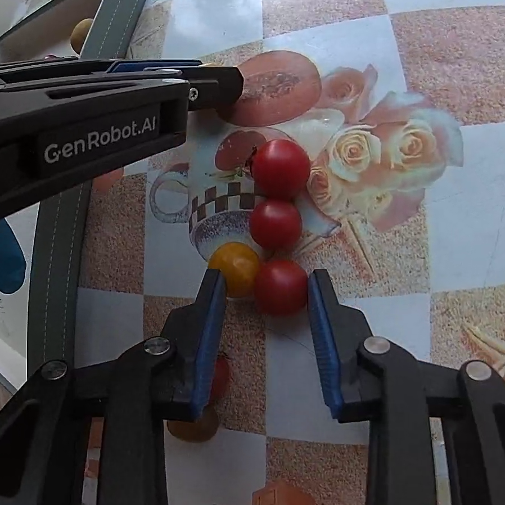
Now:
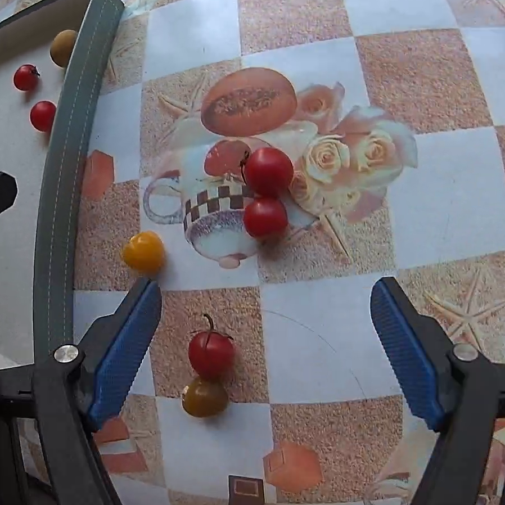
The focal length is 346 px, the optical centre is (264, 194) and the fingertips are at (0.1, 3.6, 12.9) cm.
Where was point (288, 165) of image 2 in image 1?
[304, 160]
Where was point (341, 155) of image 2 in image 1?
[370, 149]
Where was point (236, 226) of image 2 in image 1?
[245, 230]
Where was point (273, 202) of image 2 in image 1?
[285, 204]
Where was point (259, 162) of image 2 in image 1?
[270, 155]
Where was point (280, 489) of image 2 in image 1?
out of view
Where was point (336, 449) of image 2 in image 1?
[336, 496]
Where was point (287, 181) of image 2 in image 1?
[303, 178]
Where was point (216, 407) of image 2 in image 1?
[206, 432]
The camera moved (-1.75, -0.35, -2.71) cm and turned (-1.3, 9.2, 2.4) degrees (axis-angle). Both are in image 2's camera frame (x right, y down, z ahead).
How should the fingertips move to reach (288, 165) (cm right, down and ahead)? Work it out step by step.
Match in image 1: (304, 160)
Lens distortion: small
Without the rotation = (304, 160) rotated by (1.3, -9.2, -2.4) degrees = (247, 152)
Shift in x = 247 - 288 = -41 px
Pixels from centre = 247 - 264 = -17 px
Depth = (focal length · move right - pixels from centre · move ahead) / shift = (346 · (-1.75) - (-17) · (-2.71)) / (-41) = (-605.5 - 46.07) / (-41) = -651.57 / (-41) = 15.9 cm
Right of the camera = (x - centre x) · depth / focal length = (288 - 264) · 15.9 / 346 = 1.1 cm
Down from the camera = (y - centre y) · depth / focal length = (165 - 194) · 15.9 / 346 = -1.3 cm
From the fingertips = (right, down, depth) - fingertips = (1.1, -1.3, 15.9) - (0.1, 3.6, 12.9) = (1.0, -4.9, 3.0) cm
Between the fingers? no
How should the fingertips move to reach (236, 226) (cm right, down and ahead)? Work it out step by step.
Match in image 1: (245, 230)
Lens distortion: small
Without the rotation = (245, 230) rotated by (1.3, -9.2, -2.4) degrees = (190, 225)
Shift in x = 190 - 236 = -46 px
Pixels from centre = 190 - 264 = -74 px
Depth = (focal length · move right - pixels from centre · move ahead) / shift = (346 · (-1.75) - (-74) · (-2.71)) / (-46) = (-605.5 - 200.54) / (-46) = -806.04 / (-46) = 17.5 cm
Right of the camera = (x - centre x) · depth / focal length = (236 - 264) · 17.5 / 346 = -1.4 cm
Down from the camera = (y - centre y) · depth / focal length = (226 - 194) · 17.5 / 346 = 1.6 cm
From the fingertips = (right, down, depth) - fingertips = (-1.4, 1.6, 17.5) - (0.1, 3.6, 12.9) = (-1.5, -2.0, 4.6) cm
Between the fingers? no
